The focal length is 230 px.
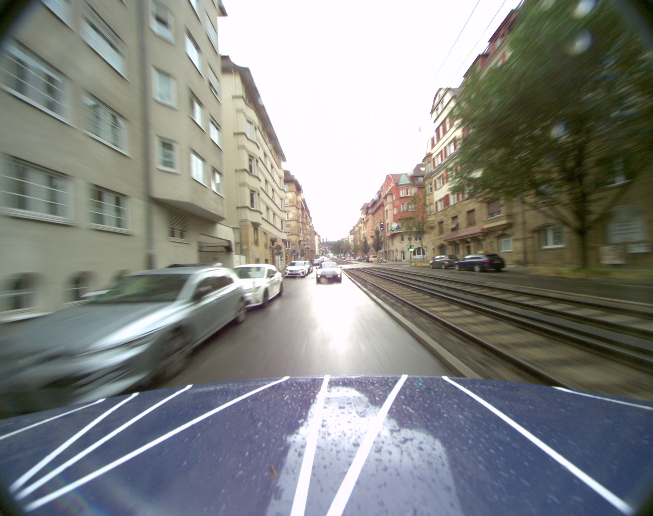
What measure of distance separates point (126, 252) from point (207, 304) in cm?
584

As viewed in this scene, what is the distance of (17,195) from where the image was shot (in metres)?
5.12

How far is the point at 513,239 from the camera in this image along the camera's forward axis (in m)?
20.1

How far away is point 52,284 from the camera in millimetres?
5595

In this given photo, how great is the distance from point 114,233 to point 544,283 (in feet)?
61.8

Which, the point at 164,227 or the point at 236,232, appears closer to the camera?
the point at 164,227

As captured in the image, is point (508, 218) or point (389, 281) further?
point (508, 218)

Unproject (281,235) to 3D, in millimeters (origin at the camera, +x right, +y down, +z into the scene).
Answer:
(-6666, -3522, 32611)

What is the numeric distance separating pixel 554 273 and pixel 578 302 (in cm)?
728

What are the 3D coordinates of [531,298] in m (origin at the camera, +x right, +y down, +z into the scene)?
(6.89, 1.28, 7.76)

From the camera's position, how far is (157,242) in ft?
29.9

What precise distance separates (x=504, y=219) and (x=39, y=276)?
2708 cm

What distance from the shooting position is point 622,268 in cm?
1280

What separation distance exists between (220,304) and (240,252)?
1577 centimetres

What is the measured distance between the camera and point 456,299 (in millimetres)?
8294

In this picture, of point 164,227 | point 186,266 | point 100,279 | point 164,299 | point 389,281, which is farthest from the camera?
point 389,281

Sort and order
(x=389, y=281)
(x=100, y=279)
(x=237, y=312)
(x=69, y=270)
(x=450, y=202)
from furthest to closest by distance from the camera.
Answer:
(x=450, y=202)
(x=389, y=281)
(x=100, y=279)
(x=69, y=270)
(x=237, y=312)

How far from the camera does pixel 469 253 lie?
27.0 metres

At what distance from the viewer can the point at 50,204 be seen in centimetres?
584

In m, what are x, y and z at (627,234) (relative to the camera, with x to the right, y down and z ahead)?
(16.59, -1.45, 12.70)

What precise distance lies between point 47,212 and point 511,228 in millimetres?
27411

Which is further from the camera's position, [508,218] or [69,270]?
[508,218]

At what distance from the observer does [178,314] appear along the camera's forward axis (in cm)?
341
